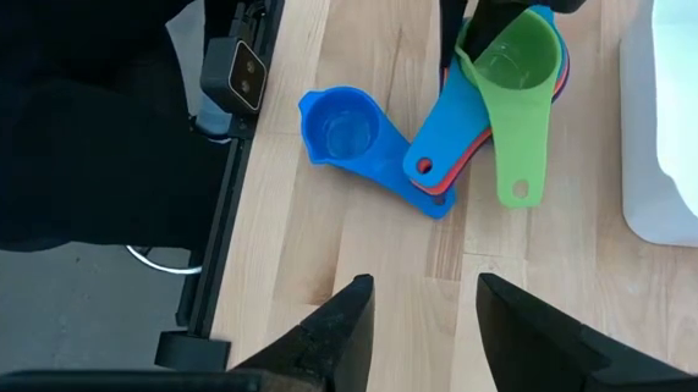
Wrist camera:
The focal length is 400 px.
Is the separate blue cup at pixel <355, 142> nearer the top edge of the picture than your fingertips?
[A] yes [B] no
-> [A]
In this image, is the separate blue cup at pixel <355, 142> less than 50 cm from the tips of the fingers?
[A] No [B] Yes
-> [B]
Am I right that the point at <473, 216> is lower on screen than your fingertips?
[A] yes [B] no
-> [B]
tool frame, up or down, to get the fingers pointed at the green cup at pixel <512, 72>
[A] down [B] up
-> [B]
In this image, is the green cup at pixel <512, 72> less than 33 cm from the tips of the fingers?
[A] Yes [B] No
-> [A]
